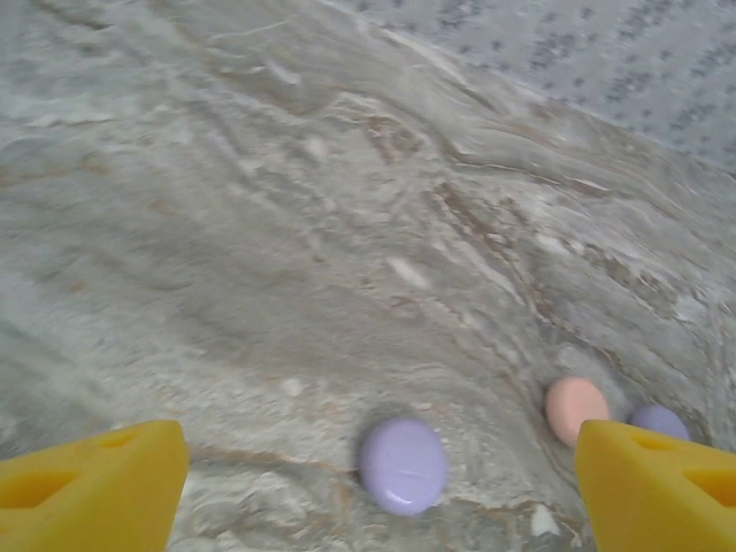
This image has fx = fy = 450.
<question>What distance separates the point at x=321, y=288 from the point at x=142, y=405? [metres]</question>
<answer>0.12m</answer>
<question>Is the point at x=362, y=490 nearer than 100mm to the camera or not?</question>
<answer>nope</answer>
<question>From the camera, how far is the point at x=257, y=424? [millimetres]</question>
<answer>233mm</answer>
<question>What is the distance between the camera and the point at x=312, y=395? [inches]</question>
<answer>10in</answer>
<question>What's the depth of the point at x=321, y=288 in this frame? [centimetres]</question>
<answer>28cm</answer>
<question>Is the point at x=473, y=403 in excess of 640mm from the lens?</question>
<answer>nope</answer>
